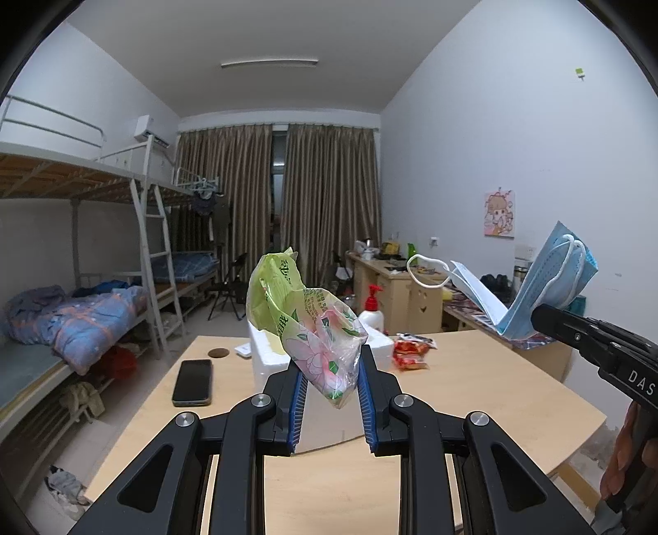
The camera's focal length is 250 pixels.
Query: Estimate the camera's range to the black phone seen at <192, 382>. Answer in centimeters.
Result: around 44.1 centimeters
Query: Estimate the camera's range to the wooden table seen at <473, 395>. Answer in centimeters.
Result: around 43.6 centimeters
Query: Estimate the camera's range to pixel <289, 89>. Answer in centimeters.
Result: around 275.8 centimeters
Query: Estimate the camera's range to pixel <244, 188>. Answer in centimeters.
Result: around 349.3 centimeters
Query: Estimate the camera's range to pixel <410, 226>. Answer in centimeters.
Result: around 274.5 centimeters
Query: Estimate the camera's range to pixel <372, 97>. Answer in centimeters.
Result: around 295.8 centimeters
